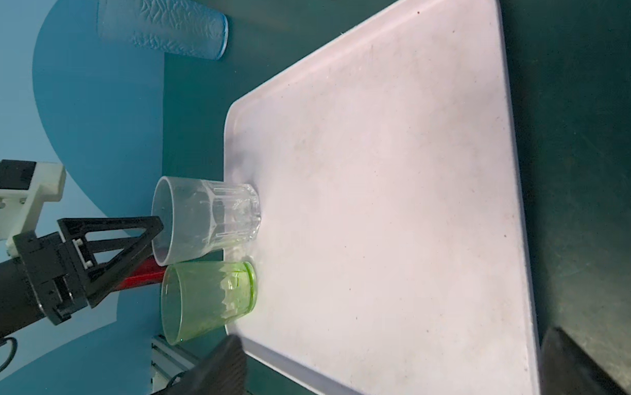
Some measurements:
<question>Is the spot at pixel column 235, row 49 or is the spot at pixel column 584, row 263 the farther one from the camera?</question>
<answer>spot at pixel column 235, row 49</answer>
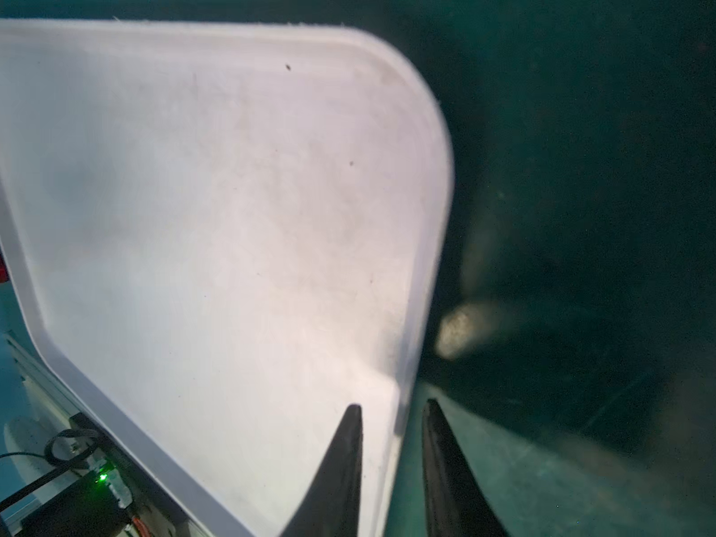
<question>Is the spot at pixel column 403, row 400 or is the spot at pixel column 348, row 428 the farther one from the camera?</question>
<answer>spot at pixel column 403, row 400</answer>
